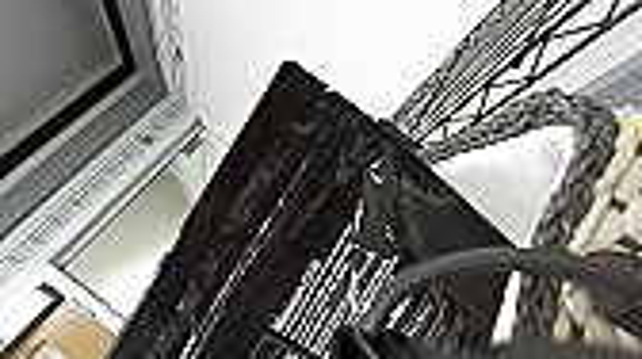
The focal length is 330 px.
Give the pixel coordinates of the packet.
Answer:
(315,238)

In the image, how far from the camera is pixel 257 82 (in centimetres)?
111.7
